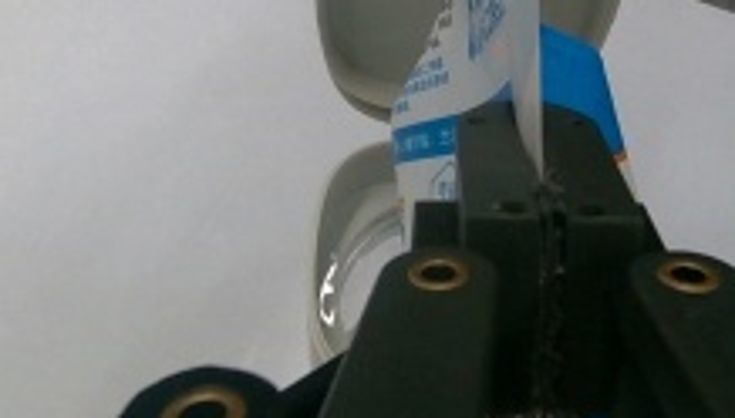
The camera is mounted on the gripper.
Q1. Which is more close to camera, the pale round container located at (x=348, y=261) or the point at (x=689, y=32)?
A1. Closer: the pale round container located at (x=348, y=261)

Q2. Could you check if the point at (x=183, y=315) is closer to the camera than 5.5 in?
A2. no

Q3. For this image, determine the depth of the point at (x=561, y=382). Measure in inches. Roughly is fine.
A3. The camera is 3 in from the point at (x=561, y=382).

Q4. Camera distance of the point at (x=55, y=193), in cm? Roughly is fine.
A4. The depth is 32 cm.

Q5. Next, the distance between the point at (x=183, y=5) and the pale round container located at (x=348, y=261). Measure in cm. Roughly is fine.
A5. ~24 cm

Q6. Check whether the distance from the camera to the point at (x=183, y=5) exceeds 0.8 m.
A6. no

